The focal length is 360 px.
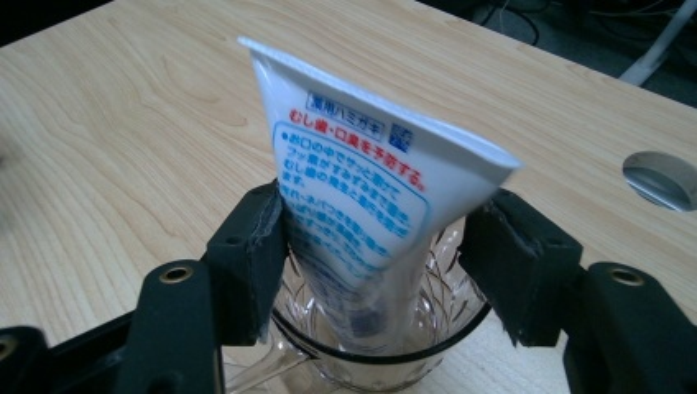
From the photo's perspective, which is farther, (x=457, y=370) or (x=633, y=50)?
(x=633, y=50)

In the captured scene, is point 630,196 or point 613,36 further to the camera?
point 613,36

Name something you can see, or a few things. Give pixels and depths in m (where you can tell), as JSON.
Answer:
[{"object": "fragile glass", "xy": [370, 360]}, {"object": "tube", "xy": [362, 206], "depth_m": 0.068}]

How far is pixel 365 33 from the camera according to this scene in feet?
1.150

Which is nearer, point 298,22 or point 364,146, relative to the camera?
point 364,146

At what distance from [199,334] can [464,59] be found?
0.326m

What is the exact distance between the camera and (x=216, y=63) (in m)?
0.335

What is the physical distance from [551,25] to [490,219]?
178.3 centimetres

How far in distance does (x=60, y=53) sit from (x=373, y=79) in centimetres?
32.1

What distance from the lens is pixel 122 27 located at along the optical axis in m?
0.382

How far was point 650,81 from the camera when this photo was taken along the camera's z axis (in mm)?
1265

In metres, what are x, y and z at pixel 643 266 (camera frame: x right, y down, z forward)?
(0.167, 0.040, 0.201)

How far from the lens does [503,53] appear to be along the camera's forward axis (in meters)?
0.322

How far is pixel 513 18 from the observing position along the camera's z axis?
153.2 centimetres

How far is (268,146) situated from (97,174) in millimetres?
127

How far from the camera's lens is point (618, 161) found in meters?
0.244

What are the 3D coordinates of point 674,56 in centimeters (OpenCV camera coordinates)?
(122.2, -52.4, 133.0)

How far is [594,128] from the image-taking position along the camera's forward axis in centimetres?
26.3
